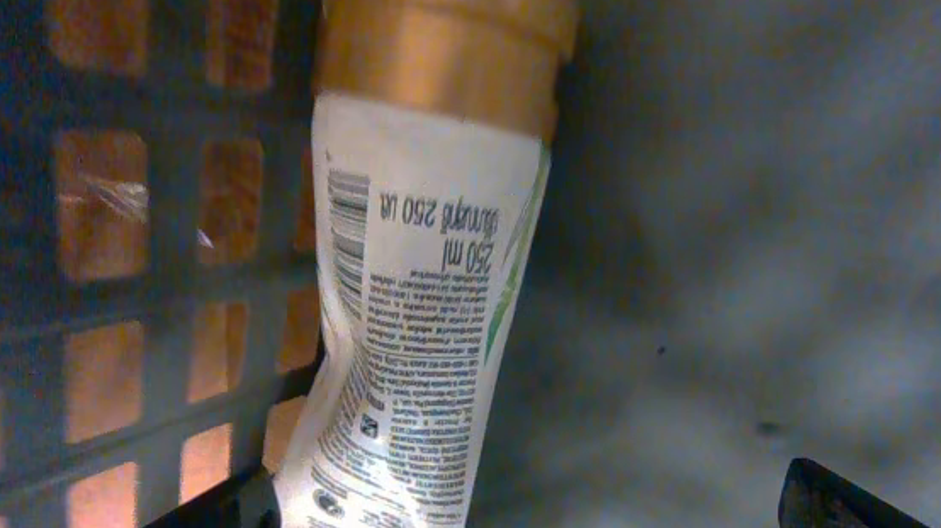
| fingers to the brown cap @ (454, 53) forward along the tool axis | 0.03 metres |
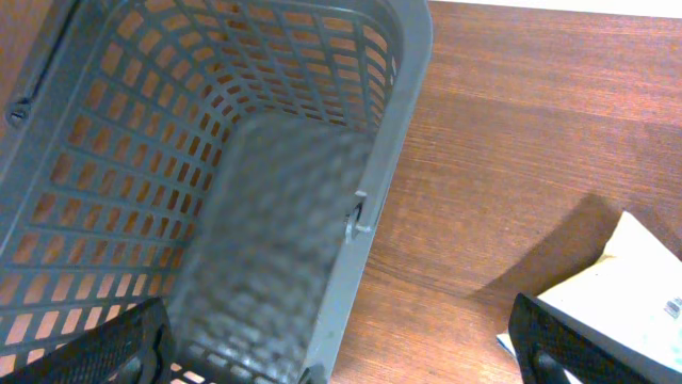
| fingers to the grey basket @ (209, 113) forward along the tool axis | 0.38 metres |
